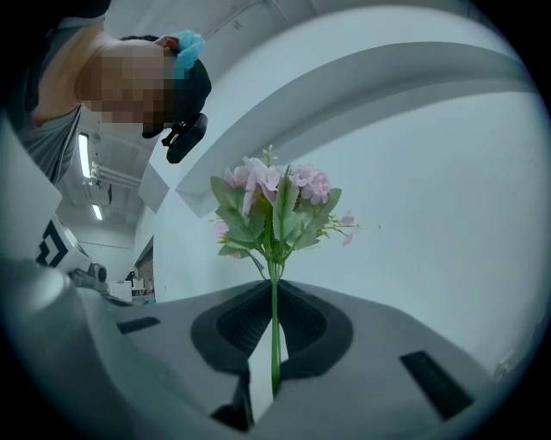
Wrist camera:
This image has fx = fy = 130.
<question>the depth at the point at (210, 198) in centimetres? A rough figure will do.</question>
<answer>Roughly 62 centimeters.</answer>
<question>Is the point at (276, 112) out past 79 centimeters from the camera?</question>
<answer>No.</answer>
<question>If you stretched a string from the point at (246, 265) straight to the point at (276, 112), how long would it be in centimetres? A rough figure will do.</question>
<answer>Roughly 53 centimeters.</answer>
<question>i need the depth for the point at (243, 218)
(Unit: centimetres) A rough figure will do.</question>
<answer>Roughly 11 centimeters.</answer>
